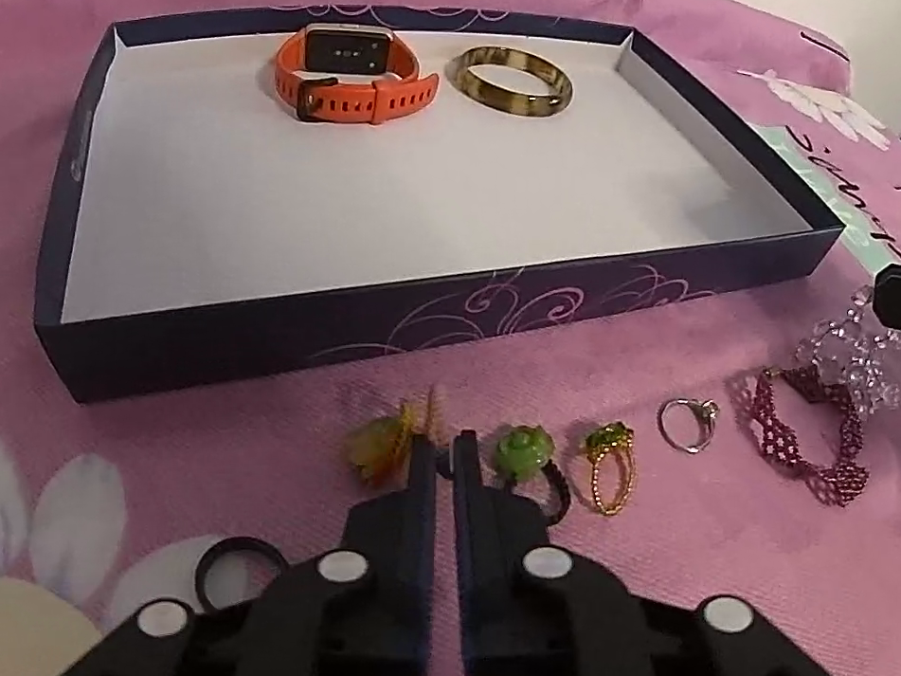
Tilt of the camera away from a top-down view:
39 degrees
